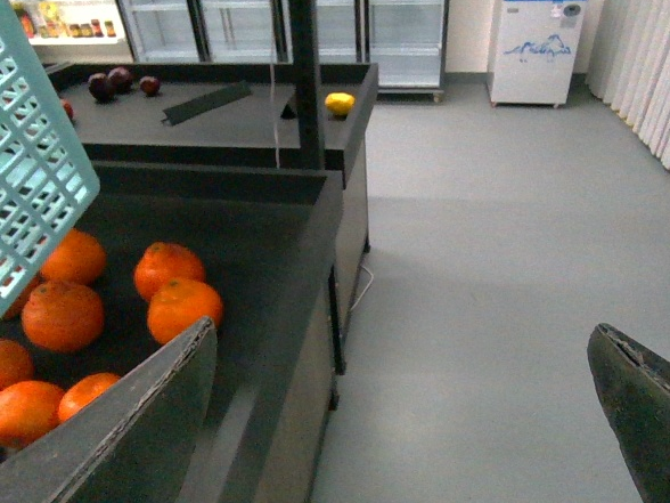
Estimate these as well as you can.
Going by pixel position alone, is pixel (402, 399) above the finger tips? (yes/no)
no
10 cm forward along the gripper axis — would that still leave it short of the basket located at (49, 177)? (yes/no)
yes
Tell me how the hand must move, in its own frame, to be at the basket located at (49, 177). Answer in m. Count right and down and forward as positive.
(-0.262, 0.071, 0.258)
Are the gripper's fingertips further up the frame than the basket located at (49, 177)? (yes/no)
no
